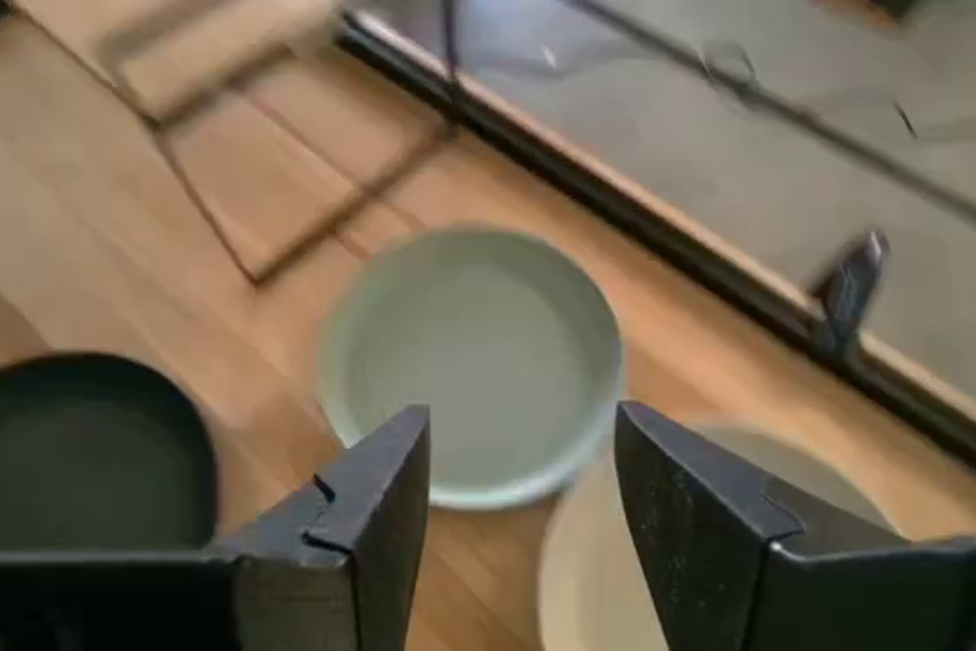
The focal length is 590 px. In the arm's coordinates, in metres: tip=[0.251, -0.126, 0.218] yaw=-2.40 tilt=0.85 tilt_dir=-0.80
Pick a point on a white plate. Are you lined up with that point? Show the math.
White plate: pixel (600, 575)
Going straight down, the gripper lands at: (499, 567)
Offset right in the image: about 0.055 m
Offset up in the image: about -0.003 m
Image right, in the arm's axes = (cos(yaw), sin(yaw)) = (cos(-2.40), sin(-2.40)) = (-0.737, -0.675)
Image up, in the arm's axes = (-sin(yaw), cos(yaw)) = (0.675, -0.737)
Move = offset right * image right + offset up * image up = 0.055 * (-0.737, -0.675) + (-0.003) * (0.675, -0.737) = (-0.043, -0.035) m
Target = tip + move = (0.251, -0.126) + (-0.043, -0.035) = (0.208, -0.161) m
Length of the move = sqrt((-0.043)^2 + (-0.035)^2) = 0.055 m
Lined up (within 0.02 m)? 0.055 >= 0.02, so no
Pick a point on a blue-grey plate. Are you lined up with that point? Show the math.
Blue-grey plate: pixel (472, 358)
Going straight down, the gripper lands at: (499, 567)
Offset right in the image: about -0.015 m
Offset up in the image: about 0.124 m
Image right, in the arm's axes = (cos(yaw), sin(yaw)) = (cos(-2.40), sin(-2.40)) = (-0.737, -0.675)
Image up, in the arm's axes = (-sin(yaw), cos(yaw)) = (0.675, -0.737)
Move = offset right * image right + offset up * image up = -0.015 * (-0.737, -0.675) + 0.124 * (0.675, -0.737) = (0.095, -0.081) m
Target = tip + move = (0.251, -0.126) + (0.095, -0.081) = (0.346, -0.207) m
Length of the move = sqrt(0.095^2 + (-0.081)^2) = 0.125 m
Lined up (within 0.02 m)? 0.125 >= 0.02, so no
